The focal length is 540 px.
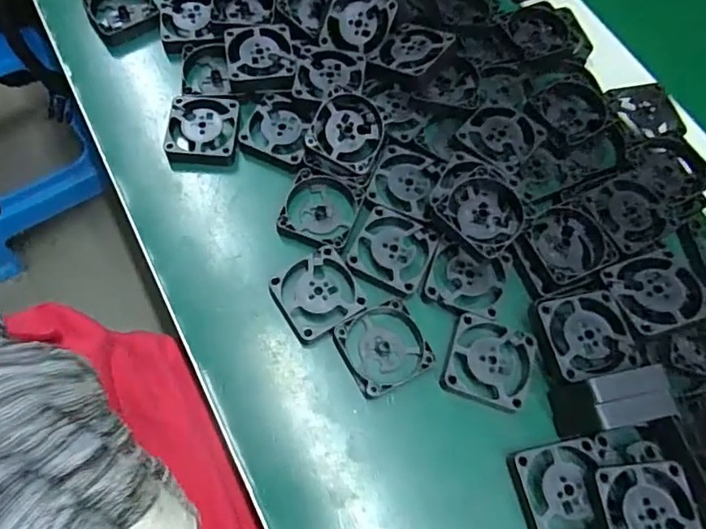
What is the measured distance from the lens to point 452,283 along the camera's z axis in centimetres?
28.9

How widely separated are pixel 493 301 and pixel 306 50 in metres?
0.18

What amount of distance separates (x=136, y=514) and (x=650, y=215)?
0.936ft

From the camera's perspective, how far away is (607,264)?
0.29 meters

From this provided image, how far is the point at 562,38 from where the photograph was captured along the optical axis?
0.35 meters

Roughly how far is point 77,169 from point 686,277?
35.74 inches

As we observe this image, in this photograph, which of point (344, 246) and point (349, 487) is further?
point (344, 246)

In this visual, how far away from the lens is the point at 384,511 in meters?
0.27

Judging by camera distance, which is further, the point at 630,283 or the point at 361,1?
the point at 361,1

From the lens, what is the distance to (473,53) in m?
0.33

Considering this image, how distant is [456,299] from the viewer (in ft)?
0.93

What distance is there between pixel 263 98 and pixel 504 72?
0.15 metres

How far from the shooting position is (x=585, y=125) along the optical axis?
0.33 m

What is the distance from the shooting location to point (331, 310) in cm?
27.7

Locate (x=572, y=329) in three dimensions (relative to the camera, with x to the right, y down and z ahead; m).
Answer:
(0.107, 0.032, 0.273)

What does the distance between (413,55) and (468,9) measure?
0.198 feet

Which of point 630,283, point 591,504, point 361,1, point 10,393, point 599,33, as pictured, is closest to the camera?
point 10,393

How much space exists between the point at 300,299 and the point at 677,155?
0.778ft

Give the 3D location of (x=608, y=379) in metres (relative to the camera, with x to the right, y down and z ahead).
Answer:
(0.112, 0.050, 0.247)

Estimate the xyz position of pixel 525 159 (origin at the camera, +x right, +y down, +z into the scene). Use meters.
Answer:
(0.097, -0.060, 0.311)

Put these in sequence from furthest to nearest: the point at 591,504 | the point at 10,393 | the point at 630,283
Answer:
the point at 630,283 > the point at 591,504 > the point at 10,393

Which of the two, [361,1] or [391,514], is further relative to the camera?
[361,1]

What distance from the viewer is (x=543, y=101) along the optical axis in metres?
0.33
